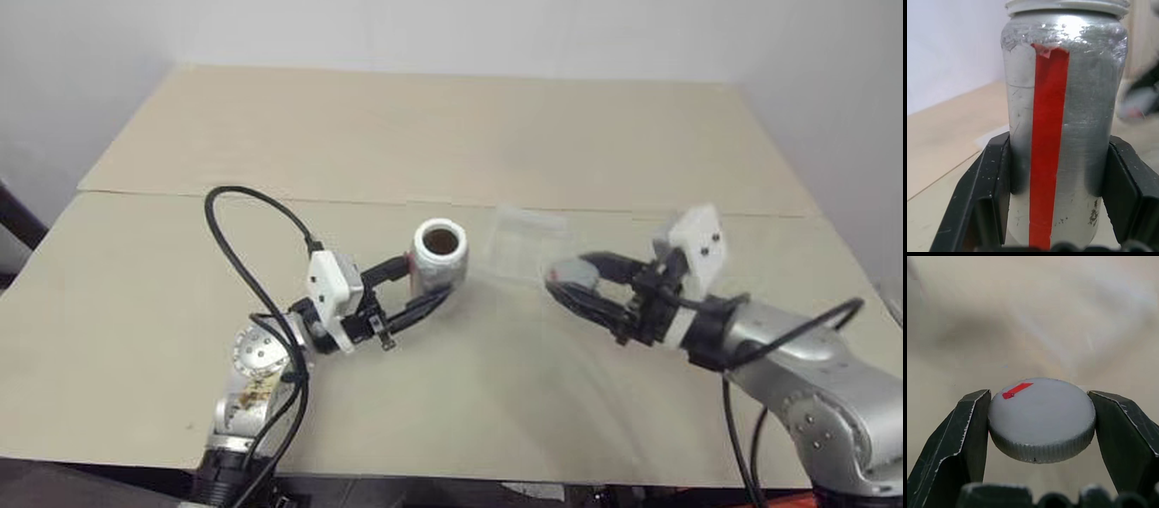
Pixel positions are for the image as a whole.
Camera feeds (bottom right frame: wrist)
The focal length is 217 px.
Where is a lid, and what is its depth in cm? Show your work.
Pixel: (1040, 418)
Endpoints: (988, 420), (1095, 420)
Size in pixels = 1095 - 988 = 107 px
Actual size ≈ 4.3 cm
Depth = focal length * actual size / size in pixels = 217 * 4.3 / 107 = 8.7 cm
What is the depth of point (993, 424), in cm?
8.7
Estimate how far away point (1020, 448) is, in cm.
7.7
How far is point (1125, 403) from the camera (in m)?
0.07
